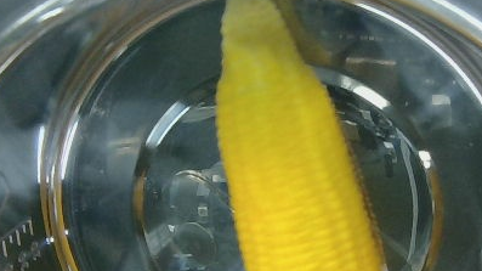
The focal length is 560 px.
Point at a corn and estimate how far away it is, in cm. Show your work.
Pixel: (304, 220)
Edges: (238, 234), (365, 206)
Size in pixels = √((365 − 238)² + (234 − 206)²) = 130 px
Real size ≈ 4.5 cm
Distance from the camera = focal length × real size / size in pixels = 560 × 4.5 / 130 = 19.4 cm
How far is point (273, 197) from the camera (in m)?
0.185
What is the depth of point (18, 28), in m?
0.138
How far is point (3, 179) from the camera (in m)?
0.192
